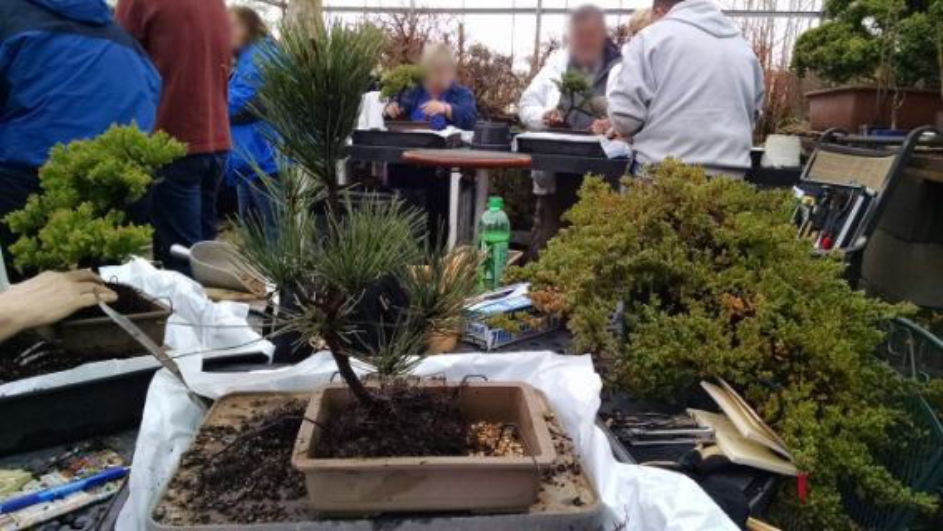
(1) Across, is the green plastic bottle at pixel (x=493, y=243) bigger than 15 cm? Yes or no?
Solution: no
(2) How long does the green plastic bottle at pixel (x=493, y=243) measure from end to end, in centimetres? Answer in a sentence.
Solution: I'd put the green plastic bottle at pixel (x=493, y=243) at 23 cm.
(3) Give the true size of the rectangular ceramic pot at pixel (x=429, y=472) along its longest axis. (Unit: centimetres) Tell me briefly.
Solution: Roughly 29 cm.
